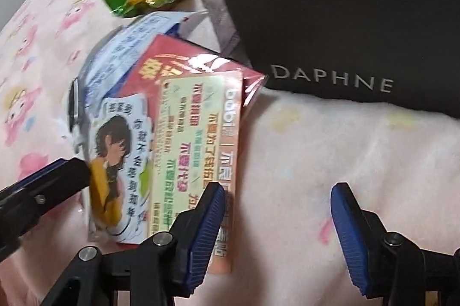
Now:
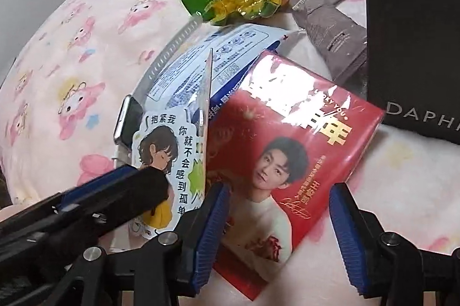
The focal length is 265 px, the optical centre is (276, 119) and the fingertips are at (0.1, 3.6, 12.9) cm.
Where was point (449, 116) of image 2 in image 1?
[342, 72]
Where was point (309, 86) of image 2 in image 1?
[193, 60]
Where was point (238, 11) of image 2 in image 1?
[147, 1]
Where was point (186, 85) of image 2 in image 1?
[97, 77]
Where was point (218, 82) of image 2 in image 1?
[121, 69]
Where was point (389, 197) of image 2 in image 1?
[274, 165]
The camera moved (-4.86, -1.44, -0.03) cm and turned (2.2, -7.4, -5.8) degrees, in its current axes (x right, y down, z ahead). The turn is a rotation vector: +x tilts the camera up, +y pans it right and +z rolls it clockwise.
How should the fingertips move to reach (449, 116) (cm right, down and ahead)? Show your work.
Match in image 1: (342, 72)
Lens distortion: too large to triangulate
Depth by eye: about 13.4 cm
Right of the camera: about 10.3 cm
Down from the camera: about -0.2 cm
Offset = (right, down, depth) - fingertips = (10.3, -0.2, 13.4) - (0.1, 3.6, 12.9) = (10.2, -3.8, 0.5) cm
Between the fingers? no
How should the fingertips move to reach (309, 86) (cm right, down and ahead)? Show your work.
Match in image 1: (193, 60)
Lens distortion: small
With the camera's turn undone = (193, 60) rotated by (-2.2, 7.4, 5.8) degrees = (235, 66)
Disparity in x = 235 - 309 = -74 px
Pixels from centre = 235 - 276 = -41 px
Depth = (focal length * move right - pixels from centre * move ahead) / disparity = (265 * (-4.86) - (-41) * (-0.03)) / (-74) = (-1287.9 - 1.23) / (-74) = -1289.13 / (-74) = 17.4 cm
Right of the camera = (x - centre x) * depth / focal length = (309 - 276) * 17.4 / 265 = 2.2 cm
Down from the camera = (y - centre y) * depth / focal length = (86 - 119) * 17.4 / 265 = -2.2 cm
Offset = (right, down, depth) - fingertips = (2.2, -2.2, 17.4) - (0.1, 3.6, 12.9) = (2.1, -5.8, 4.5) cm
Between the fingers? no
